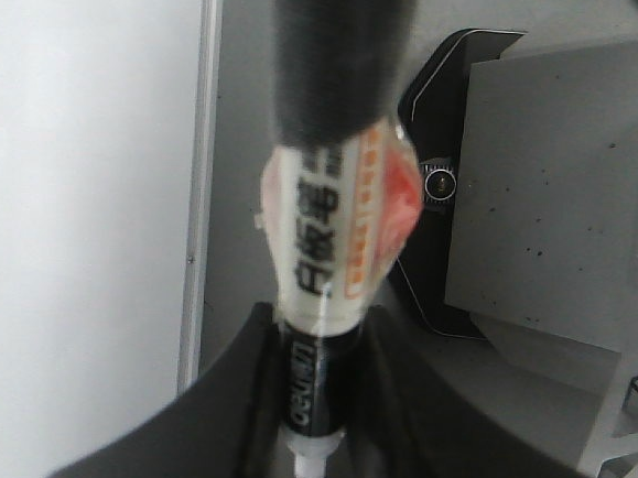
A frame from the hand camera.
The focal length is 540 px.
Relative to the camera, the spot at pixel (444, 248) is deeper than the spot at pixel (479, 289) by 154mm.
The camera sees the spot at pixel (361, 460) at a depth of 93mm.
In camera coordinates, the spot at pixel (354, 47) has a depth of 66mm.
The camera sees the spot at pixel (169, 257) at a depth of 366mm.
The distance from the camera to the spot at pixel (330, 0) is 63mm.
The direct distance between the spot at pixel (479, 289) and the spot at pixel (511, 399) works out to 380mm.
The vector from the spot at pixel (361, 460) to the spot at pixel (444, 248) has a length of 845mm.
